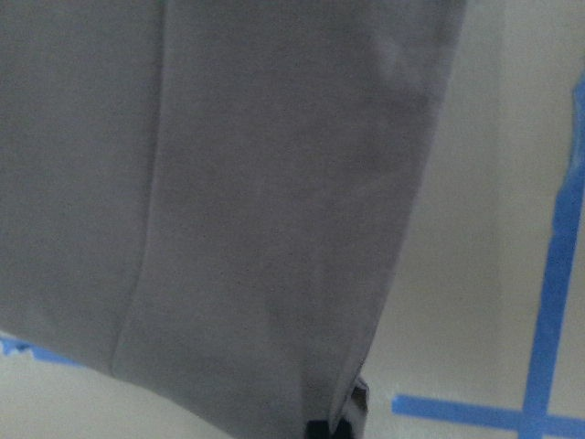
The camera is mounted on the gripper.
Depth to the point at <465, 357>, please. Report lengths in centimetres. Roughly is fine.
20

How far off is the point at <247, 37> from whoever took this picture, in centimetres? Roughly is fine.
18

How far are the point at <465, 357> and the point at <58, 330> from each other, in centimetres? Roughly is fine.
21

What's the distance from my viewpoint to the point at <507, 392>, in centimetres? Roughly is fine.
19

